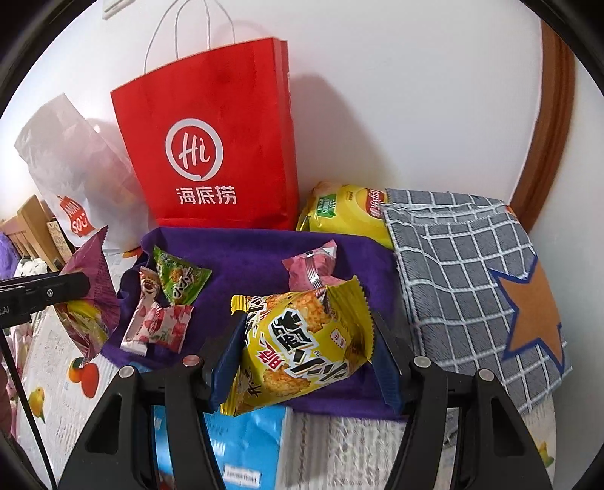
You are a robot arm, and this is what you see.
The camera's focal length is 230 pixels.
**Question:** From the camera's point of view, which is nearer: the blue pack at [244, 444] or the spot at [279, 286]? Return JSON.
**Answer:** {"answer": "blue pack at [244, 444]"}

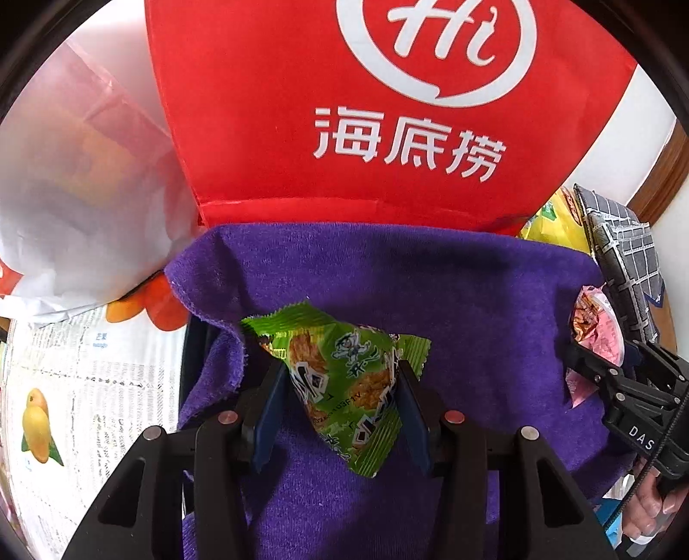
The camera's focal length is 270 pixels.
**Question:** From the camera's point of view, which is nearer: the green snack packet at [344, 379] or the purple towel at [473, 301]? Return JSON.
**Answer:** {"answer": "green snack packet"}

